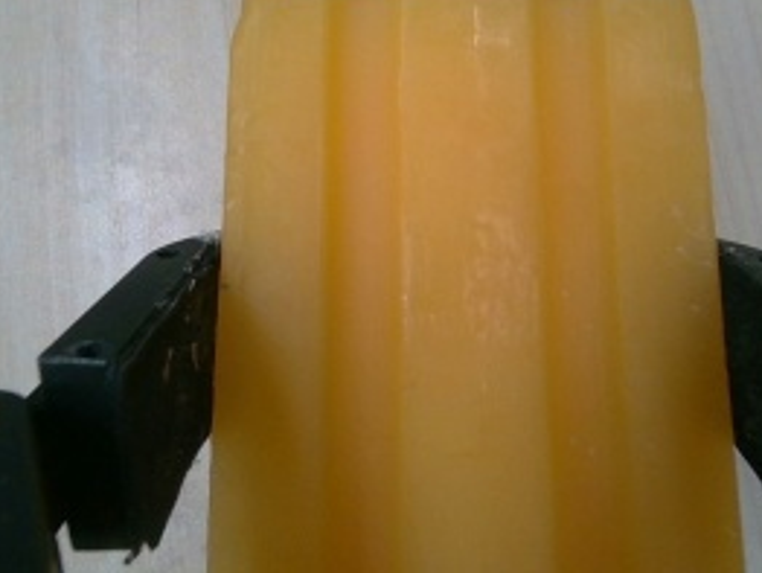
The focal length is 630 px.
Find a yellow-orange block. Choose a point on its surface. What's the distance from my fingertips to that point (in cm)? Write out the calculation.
Where the fingertips would meet: at (444, 260), depth: about 11.2 cm
Yellow-orange block: at (475, 408), depth: about 7.6 cm
Ahead = object depth - fingertip depth = 7.6 - 11.2 = -3.6 cm
Right of the fingertips: about 0.1 cm
Down from the fingertips: about 1.6 cm
Distance = sqrt(ahead^2 + right^2 + down^2) = sqrt((-3.6)^2 + 0.1^2 + 1.6^2) = 3.9 cm
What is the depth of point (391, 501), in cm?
7.5
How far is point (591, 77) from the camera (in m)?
0.084
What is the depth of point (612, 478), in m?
0.075
